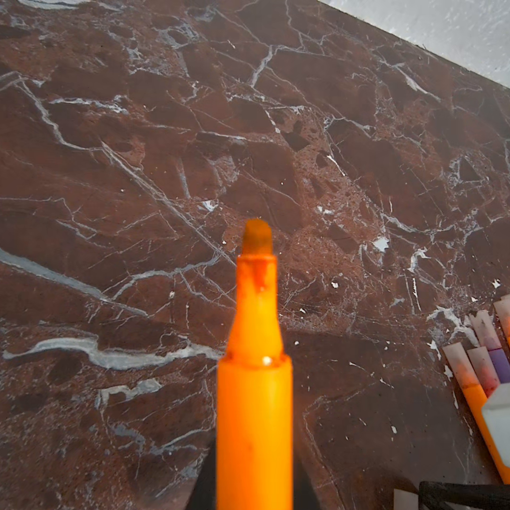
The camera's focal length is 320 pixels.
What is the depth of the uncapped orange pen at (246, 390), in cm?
6.0
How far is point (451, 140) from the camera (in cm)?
44.0
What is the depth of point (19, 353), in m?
0.177
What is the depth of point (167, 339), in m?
0.207
